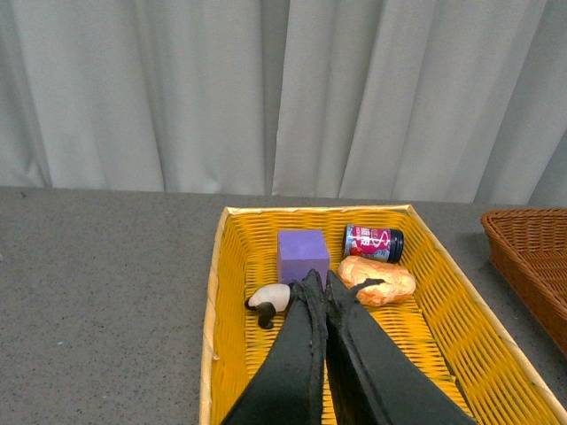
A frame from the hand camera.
In camera coordinates, the yellow woven tray at (213, 302) has a depth of 35 centimetres.
The image puts the point at (152, 315) at a depth of 42 centimetres.
From where the picture was taken, the point at (73, 27) is about 49 centimetres away.
The point at (521, 380) and the yellow woven tray at (213, 302) are 29 centimetres apart.
Measured point to point, the point at (384, 121) and the point at (73, 27) are 48 centimetres apart.
